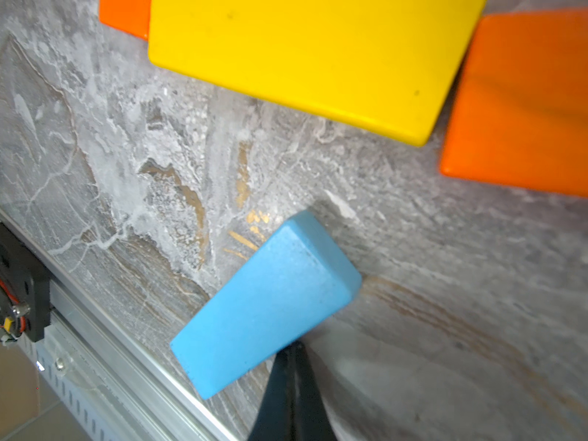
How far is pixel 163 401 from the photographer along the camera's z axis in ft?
0.48

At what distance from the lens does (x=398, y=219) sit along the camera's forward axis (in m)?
0.07

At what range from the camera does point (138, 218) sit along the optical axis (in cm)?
12.5

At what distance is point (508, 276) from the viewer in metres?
0.06

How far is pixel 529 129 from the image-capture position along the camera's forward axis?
0.05 metres

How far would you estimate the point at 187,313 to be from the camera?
0.401 ft

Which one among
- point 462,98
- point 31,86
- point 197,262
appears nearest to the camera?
point 462,98

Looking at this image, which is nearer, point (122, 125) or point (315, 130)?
point (315, 130)

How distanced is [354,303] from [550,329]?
0.05 m

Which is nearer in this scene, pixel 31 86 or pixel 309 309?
pixel 309 309

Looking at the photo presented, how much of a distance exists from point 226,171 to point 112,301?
12.0cm

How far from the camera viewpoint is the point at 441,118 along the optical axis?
63 millimetres

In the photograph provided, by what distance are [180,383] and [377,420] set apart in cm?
10.6

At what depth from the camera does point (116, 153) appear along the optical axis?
12.2 cm

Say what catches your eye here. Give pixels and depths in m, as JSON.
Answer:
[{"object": "light blue block", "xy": [268, 305], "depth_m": 0.080}]

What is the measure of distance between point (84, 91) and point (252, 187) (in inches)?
4.30

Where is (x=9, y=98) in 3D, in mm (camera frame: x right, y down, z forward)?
(-189, -76, 161)

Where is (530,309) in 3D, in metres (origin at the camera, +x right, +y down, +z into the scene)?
(0.060, 0.021, 0.063)
